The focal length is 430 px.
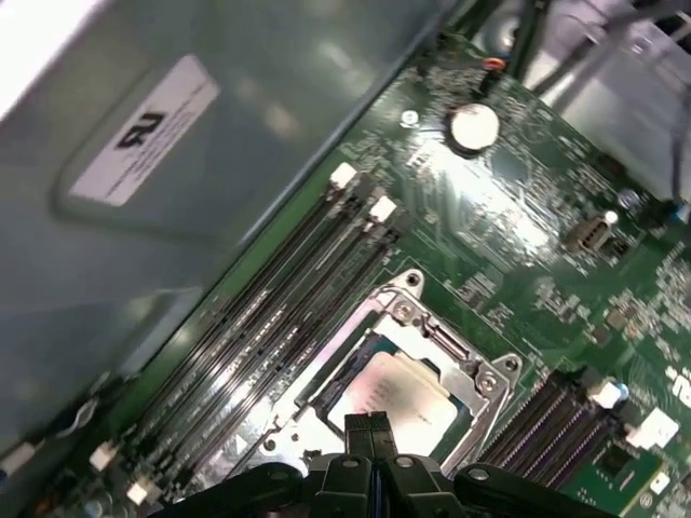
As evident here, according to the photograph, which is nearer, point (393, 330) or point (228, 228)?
point (228, 228)

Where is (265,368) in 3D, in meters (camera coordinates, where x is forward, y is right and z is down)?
(0.184, -0.034, 0.045)

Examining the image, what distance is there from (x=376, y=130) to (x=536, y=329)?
0.11 metres

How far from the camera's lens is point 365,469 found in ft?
0.34

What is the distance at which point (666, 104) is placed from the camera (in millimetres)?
198

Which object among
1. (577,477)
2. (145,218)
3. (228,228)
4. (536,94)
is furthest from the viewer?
(536,94)

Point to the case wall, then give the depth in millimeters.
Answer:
(217, 130), 95 millimeters

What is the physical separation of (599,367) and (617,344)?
0.01m

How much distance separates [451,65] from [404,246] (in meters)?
0.08

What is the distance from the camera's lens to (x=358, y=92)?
0.549 ft

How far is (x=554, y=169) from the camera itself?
18.5cm

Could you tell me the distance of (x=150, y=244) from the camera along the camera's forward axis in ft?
0.36

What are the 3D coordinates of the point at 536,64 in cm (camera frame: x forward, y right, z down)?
(20.2, 9.2, -9.5)

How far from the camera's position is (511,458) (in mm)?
180

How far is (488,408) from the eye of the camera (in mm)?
180

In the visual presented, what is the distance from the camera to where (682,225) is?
0.603ft

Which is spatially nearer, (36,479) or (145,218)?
(145,218)

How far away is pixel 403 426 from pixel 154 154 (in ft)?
0.47
